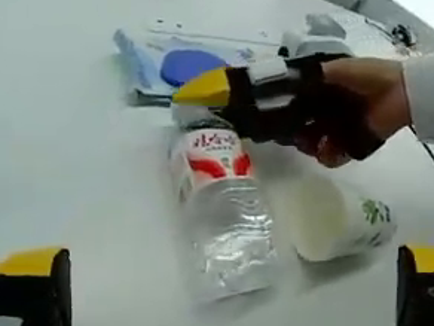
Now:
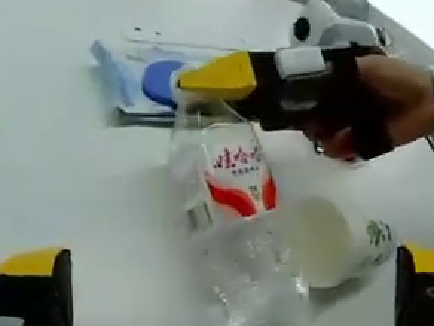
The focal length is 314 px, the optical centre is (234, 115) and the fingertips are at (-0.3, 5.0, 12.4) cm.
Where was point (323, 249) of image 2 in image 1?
[317, 226]
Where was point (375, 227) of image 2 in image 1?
[372, 205]
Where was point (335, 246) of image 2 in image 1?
[330, 223]
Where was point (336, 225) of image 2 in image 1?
[333, 204]
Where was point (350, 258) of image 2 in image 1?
[345, 235]
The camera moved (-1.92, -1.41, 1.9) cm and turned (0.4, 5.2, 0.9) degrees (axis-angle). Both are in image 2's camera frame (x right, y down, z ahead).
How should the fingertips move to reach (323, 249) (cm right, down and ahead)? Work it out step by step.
Same point in image 1: (317, 226)
Lens distortion: large, but it has little effect on this depth
With the camera's turn undone = (317, 226) rotated by (-0.4, -5.2, -0.9) degrees = (289, 225)
Disparity in x = 289 - 323 = -34 px
Pixels from centre = 289 - 234 = 55 px
Depth = (focal length × move right - pixels from centre × move ahead) / disparity = (314 × (-1.92) - 55 × 1.9) / (-34) = (-602.88 - 104.5) / (-34) = -707.38 / (-34) = 20.8 cm
Right of the camera ≈ 6.5 cm
Down from the camera ≈ 9.8 cm
Offset = (right, down, depth) - fingertips = (6.5, 9.8, 20.8) - (-0.3, 5.0, 12.4) = (6.8, 4.8, 8.4) cm
Between the fingers? no
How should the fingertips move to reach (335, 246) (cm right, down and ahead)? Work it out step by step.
Same point in image 1: (330, 223)
Lens distortion: large, but it has little effect on this depth
With the camera's turn undone = (330, 223) rotated by (-0.4, -5.2, -0.9) degrees = (301, 222)
Disparity in x = 301 - 335 = -34 px
Pixels from centre = 301 - 234 = 67 px
Depth = (focal length × move right - pixels from centre × move ahead) / disparity = (314 × (-1.92) - 67 × 1.9) / (-34) = (-602.88 - 127.3) / (-34) = -730.18 / (-34) = 21.5 cm
Right of the camera ≈ 7.6 cm
Down from the camera ≈ 10.0 cm
Offset = (right, down, depth) - fingertips = (7.6, 10.0, 21.5) - (-0.3, 5.0, 12.4) = (7.9, 5.0, 9.1) cm
Between the fingers? no
